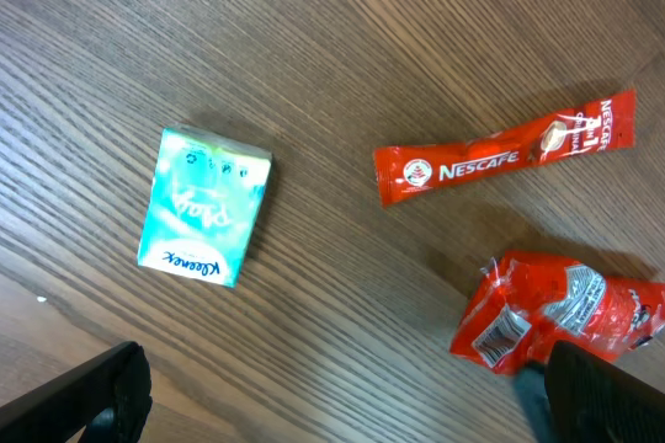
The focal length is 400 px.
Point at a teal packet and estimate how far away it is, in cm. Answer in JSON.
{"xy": [212, 167], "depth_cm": 18.7}
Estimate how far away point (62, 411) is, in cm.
6.9
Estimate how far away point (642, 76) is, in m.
0.23
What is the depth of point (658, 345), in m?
0.31
